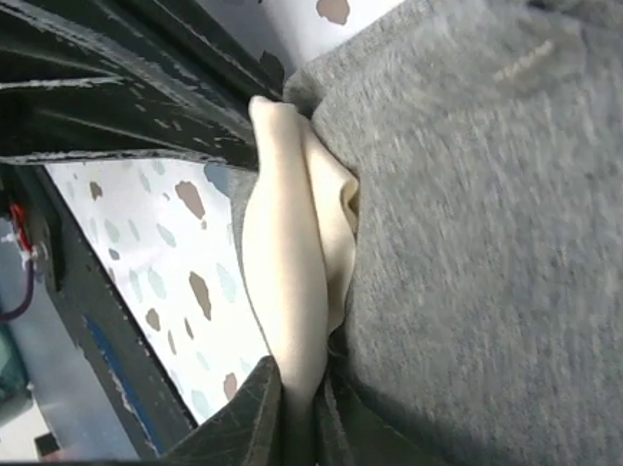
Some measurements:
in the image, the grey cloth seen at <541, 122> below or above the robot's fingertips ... Above.
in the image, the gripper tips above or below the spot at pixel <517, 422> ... Above.
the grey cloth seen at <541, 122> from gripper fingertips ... 9.0cm.
